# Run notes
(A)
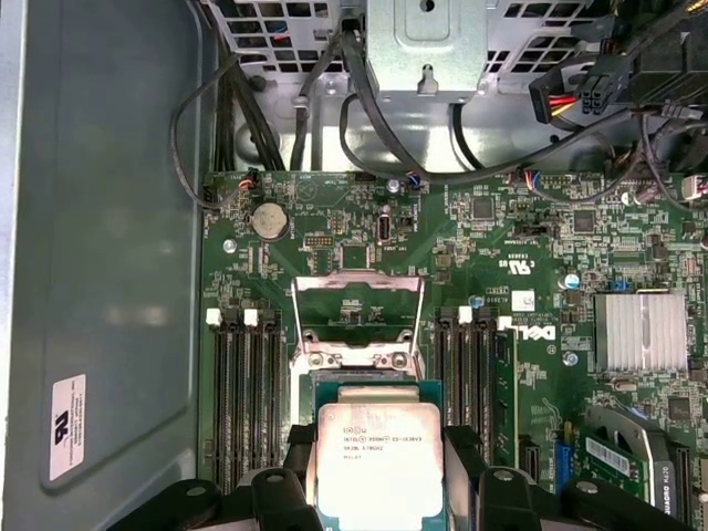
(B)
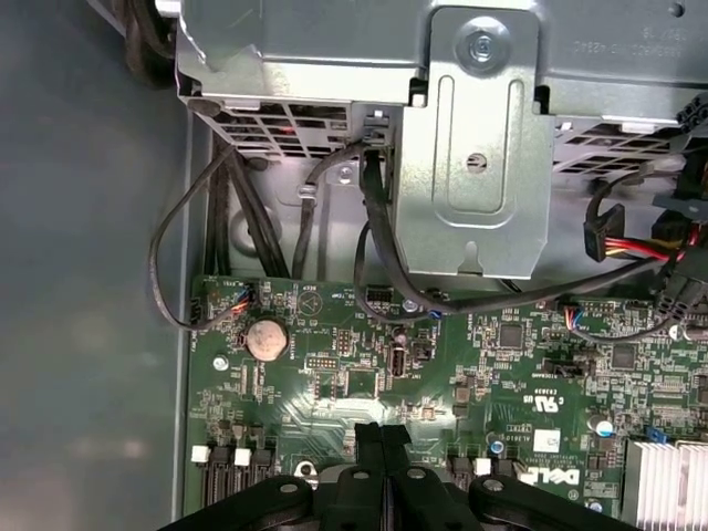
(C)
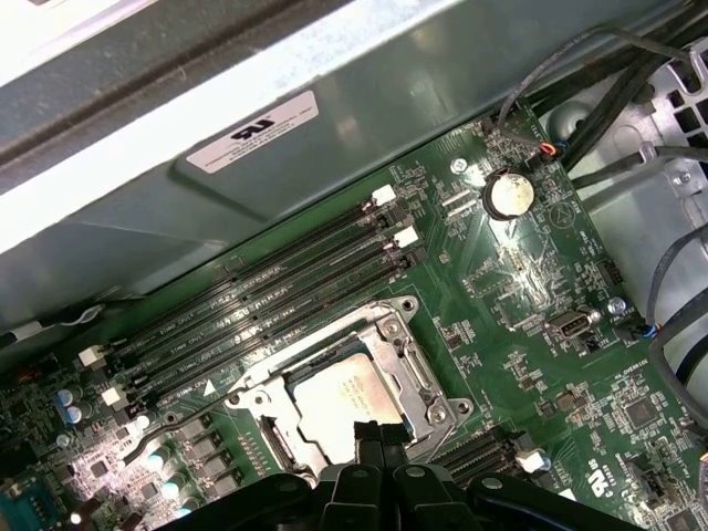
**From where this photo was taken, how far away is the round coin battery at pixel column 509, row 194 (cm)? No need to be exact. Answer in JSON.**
{"answer_cm": 20}

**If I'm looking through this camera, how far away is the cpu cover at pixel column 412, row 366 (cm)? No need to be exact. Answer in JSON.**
{"answer_cm": 20}

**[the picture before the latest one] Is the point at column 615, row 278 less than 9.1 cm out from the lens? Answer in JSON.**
{"answer": false}

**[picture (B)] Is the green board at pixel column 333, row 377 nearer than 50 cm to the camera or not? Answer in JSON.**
{"answer": true}

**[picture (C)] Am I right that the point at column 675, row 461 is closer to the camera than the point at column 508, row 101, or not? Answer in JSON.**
{"answer": false}

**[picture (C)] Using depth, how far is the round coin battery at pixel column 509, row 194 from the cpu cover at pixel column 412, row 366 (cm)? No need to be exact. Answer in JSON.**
{"answer_cm": 9}

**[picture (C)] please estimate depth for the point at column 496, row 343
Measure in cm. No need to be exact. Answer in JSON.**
{"answer_cm": 21}

